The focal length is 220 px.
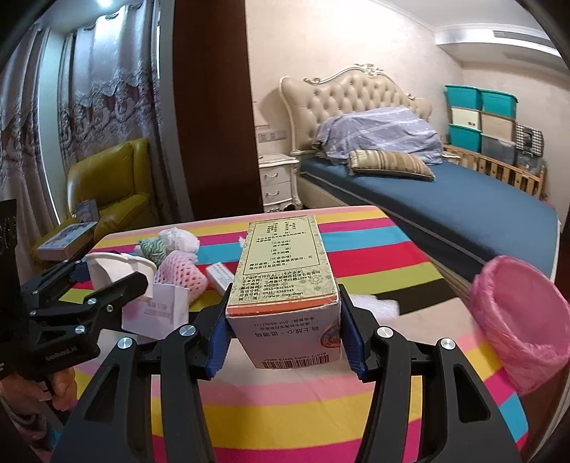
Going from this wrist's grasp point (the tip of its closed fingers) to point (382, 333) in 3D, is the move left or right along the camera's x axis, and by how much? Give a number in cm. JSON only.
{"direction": "right", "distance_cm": 3.6}

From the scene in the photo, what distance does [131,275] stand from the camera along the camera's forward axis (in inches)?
5.07

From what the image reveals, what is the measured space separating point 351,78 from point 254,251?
92.94 inches

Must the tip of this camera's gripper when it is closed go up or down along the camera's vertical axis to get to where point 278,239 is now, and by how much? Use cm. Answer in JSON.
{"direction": "up", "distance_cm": 3.4}

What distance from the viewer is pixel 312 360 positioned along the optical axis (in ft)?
0.356

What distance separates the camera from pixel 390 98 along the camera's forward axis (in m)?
1.918

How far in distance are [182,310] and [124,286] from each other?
112 millimetres

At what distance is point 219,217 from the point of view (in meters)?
0.813

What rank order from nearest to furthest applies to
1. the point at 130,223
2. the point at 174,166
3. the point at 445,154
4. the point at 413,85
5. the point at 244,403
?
the point at 244,403, the point at 130,223, the point at 174,166, the point at 413,85, the point at 445,154

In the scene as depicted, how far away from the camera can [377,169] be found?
4.029 feet

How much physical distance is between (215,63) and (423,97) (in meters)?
2.953

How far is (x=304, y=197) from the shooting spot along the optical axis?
77.12 inches

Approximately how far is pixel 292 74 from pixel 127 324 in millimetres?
2200

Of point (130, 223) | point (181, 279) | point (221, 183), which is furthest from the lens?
point (130, 223)

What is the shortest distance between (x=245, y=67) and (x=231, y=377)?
0.841 meters

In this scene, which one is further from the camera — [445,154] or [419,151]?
[445,154]

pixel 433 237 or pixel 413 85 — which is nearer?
pixel 433 237

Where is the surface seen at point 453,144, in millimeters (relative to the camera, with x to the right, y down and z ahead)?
(2569, -1405, 2442)

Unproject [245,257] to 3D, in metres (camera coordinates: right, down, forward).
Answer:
(-0.025, 0.013, 0.128)

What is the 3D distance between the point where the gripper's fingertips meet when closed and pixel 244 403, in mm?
134

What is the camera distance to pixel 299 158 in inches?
76.37

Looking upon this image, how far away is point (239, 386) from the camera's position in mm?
178

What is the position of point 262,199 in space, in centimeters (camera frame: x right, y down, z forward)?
(-9.6, -13.9, 83.8)

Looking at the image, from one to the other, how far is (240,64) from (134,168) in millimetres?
1164

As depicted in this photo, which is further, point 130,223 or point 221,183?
point 130,223

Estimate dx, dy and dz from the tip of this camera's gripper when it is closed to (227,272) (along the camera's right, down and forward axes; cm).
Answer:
(-8.2, 1.4, 15.8)

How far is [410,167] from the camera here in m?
1.169
